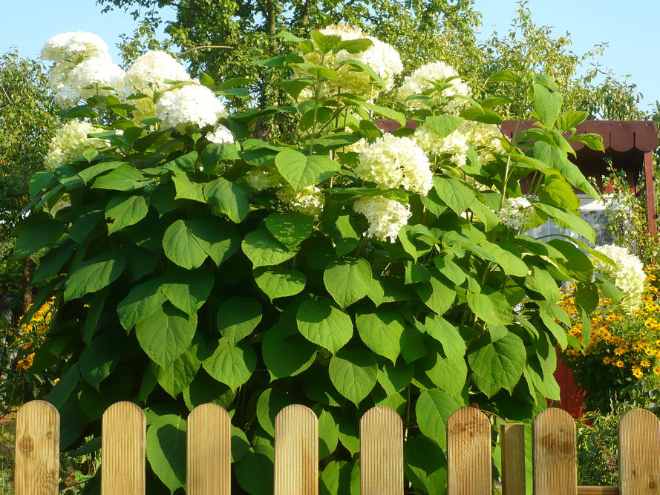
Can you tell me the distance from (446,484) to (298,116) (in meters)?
1.60

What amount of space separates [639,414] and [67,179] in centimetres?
170

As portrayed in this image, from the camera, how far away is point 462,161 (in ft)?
7.24

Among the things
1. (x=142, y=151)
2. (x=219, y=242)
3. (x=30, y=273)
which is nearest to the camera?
(x=219, y=242)

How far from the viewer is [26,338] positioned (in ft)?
18.0

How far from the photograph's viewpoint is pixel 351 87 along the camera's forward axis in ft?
7.47

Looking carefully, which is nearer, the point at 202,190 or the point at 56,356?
the point at 202,190

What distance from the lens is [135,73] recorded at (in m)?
2.39

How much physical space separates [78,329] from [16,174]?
31.6 feet

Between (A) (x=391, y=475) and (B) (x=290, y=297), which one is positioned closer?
(A) (x=391, y=475)

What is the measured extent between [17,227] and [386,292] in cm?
131

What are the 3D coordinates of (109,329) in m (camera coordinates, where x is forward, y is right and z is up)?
(2.09, -0.67, -0.25)

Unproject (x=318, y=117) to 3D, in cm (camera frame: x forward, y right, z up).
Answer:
(236, -4, 45)

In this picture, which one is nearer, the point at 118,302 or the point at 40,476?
the point at 40,476

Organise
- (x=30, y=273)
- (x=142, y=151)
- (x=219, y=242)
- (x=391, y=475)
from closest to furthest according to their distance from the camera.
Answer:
(x=391, y=475)
(x=219, y=242)
(x=142, y=151)
(x=30, y=273)

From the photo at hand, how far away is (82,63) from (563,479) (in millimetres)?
2143

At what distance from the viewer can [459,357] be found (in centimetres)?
188

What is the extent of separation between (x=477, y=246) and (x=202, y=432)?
2.97ft

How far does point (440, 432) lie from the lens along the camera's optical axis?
72.8 inches

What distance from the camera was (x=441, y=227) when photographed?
2176 mm

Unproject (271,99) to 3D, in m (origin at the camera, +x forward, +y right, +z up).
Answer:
(11.85, -1.01, 2.56)

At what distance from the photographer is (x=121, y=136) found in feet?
7.66

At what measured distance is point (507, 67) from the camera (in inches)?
520
